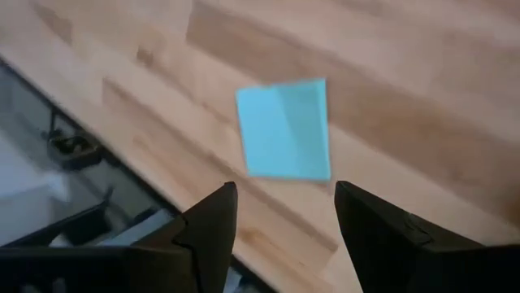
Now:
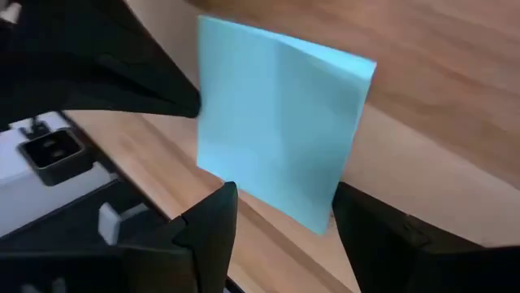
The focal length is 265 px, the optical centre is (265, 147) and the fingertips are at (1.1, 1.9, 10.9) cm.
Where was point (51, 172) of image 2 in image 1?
[70, 162]
